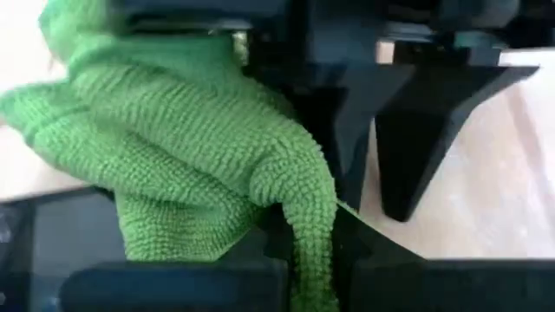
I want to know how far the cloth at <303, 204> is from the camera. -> 3 inches
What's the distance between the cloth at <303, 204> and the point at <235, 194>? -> 1 inch
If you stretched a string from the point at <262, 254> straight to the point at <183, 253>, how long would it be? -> 2 inches
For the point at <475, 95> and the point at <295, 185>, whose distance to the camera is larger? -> The point at <475, 95>
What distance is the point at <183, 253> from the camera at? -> 4 inches
